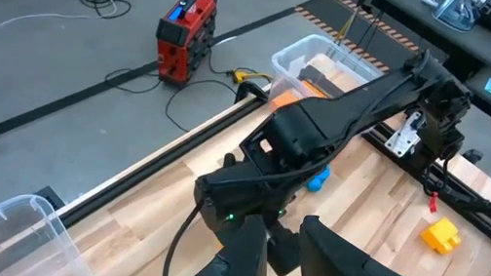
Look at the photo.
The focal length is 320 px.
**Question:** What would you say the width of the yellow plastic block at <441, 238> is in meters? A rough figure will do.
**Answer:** Edge to edge, the yellow plastic block at <441, 238> spans 0.07 metres.

